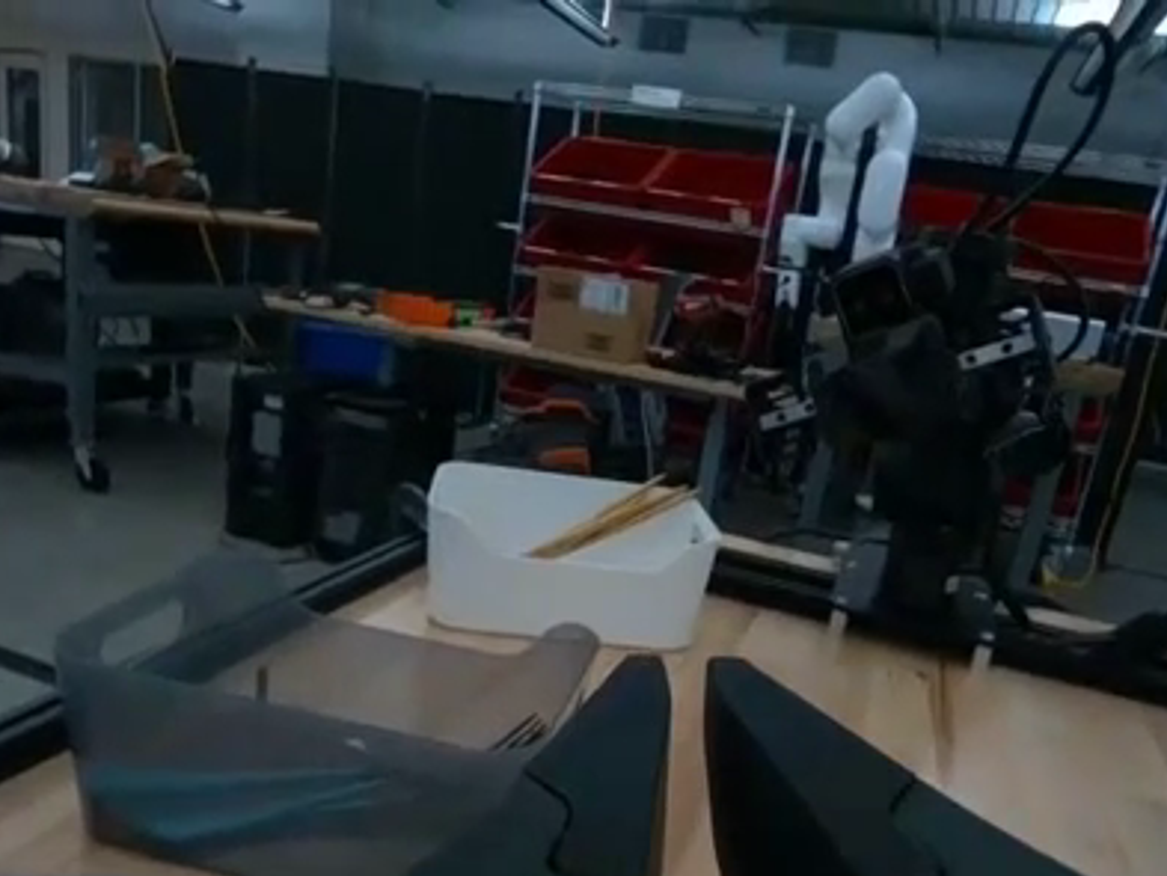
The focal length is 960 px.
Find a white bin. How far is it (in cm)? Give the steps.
Position in the image: (625, 589)
Edge pixels: (429, 541), (706, 575)
Span in pixels = sqrt((706 - 429)^2 + (575 - 541)^2) = 279 px
True span: about 18.1 cm
Distance = focal length * true span / span in pixels = 960 * 18.1 / 279 = 62.3 cm
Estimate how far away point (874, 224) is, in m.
2.51
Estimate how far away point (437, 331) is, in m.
3.01
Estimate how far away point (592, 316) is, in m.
2.85
